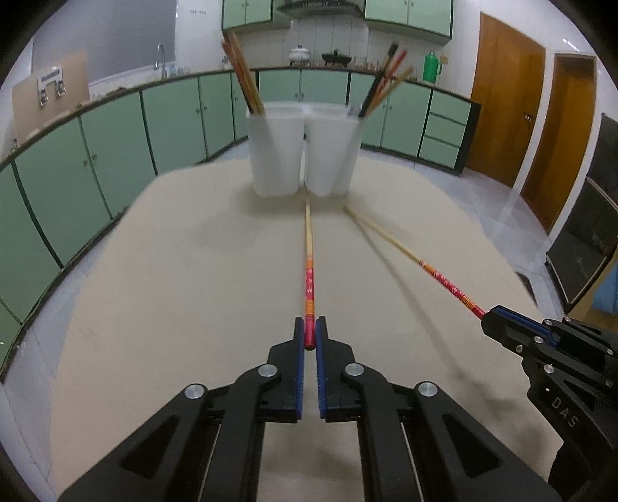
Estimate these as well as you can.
Q1. Determine whether pixel 279,351 or pixel 185,158 is closer to the camera.
A1. pixel 279,351

Q2. Determine whether pixel 201,209 or pixel 265,418 is closer to the camera.
A2. pixel 265,418

Q3. Determine whether pixel 163,281 or pixel 336,397 is closer to the camera.
A3. pixel 336,397

Q4. If I drew a straight line from pixel 185,158 to pixel 163,281, how long would it be, in cm? Number only.
A4. 166.1

